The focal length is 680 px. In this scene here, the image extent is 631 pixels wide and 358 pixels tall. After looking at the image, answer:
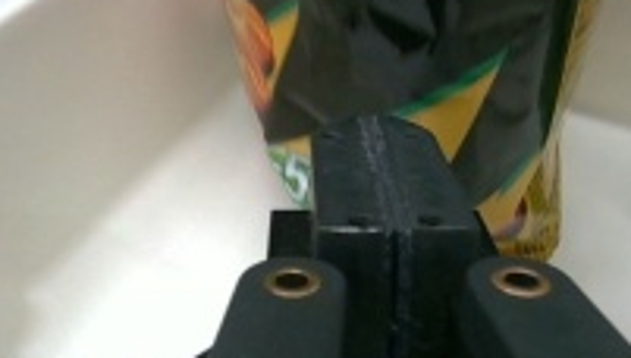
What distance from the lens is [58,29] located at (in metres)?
0.191

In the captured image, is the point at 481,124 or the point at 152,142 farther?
the point at 152,142

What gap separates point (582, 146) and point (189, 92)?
13.6cm

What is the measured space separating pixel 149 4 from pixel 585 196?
0.149 metres

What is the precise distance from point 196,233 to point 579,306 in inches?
6.61

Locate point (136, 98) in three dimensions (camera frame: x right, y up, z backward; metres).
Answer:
(-0.059, 0.027, -0.224)

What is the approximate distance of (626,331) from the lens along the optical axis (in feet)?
0.591

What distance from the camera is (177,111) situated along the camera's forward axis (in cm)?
24.2

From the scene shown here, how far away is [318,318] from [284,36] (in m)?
0.095

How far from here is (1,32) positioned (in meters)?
0.178

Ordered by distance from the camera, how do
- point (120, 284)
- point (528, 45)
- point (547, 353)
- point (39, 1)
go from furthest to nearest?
point (120, 284) > point (39, 1) > point (528, 45) > point (547, 353)

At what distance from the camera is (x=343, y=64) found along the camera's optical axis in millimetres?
139

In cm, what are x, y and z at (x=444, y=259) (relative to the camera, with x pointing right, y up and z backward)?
(1.4, -0.9, -7.8)

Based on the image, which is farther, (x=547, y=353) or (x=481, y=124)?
(x=481, y=124)

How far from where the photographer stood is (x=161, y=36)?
224 mm

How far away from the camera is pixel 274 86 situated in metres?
0.165

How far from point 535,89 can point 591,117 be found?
0.100m

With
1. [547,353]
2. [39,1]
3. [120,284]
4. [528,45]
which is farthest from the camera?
[120,284]

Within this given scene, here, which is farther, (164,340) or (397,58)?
(164,340)

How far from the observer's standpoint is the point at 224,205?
229 mm

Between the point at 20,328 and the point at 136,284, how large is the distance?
0.114ft

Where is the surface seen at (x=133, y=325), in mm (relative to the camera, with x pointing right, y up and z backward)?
(-54, -43, -204)

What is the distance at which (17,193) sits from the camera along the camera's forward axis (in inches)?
7.79
